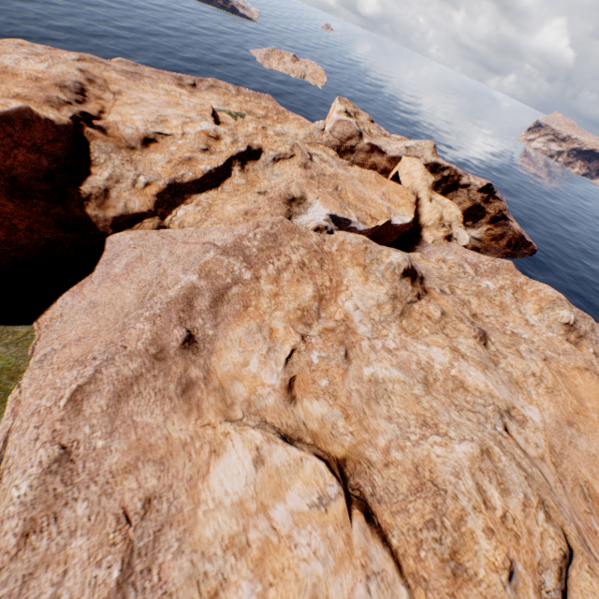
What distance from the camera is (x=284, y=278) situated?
22031 millimetres

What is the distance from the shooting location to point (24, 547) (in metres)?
9.48

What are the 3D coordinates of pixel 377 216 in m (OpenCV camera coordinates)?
(9.52, -10.09, 36.50)

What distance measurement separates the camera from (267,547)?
11.4m

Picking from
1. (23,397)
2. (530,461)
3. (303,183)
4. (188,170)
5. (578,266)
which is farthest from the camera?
(578,266)

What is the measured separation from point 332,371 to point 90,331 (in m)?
14.2

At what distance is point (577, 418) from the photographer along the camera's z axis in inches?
840

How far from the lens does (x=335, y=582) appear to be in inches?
449

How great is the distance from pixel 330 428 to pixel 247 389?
16.3ft

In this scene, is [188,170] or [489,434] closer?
[489,434]

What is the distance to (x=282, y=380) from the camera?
1742cm

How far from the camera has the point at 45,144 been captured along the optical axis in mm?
21969

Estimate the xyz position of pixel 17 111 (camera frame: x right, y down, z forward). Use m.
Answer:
(-18.83, -12.52, 19.98)

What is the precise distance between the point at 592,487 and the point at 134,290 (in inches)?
1241

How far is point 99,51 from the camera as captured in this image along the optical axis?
66.9m

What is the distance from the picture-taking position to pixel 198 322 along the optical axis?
1725 cm

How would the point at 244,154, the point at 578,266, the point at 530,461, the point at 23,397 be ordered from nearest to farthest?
the point at 23,397 → the point at 530,461 → the point at 244,154 → the point at 578,266

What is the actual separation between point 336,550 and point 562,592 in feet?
35.7

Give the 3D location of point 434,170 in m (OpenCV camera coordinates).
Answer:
(26.12, -24.85, 57.84)

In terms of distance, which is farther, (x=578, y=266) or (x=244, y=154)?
(x=578, y=266)

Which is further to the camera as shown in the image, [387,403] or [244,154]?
[244,154]

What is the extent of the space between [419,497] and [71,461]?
14.9m

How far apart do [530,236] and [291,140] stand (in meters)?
68.1
